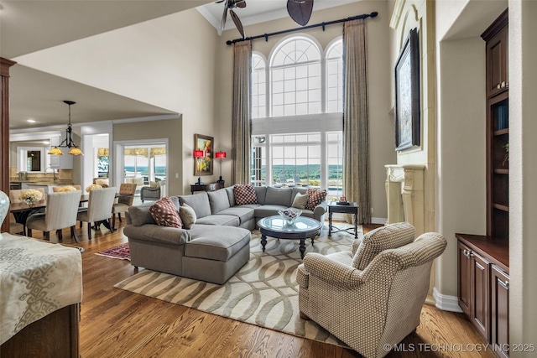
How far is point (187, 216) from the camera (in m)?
3.193
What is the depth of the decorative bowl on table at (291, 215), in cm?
375.0
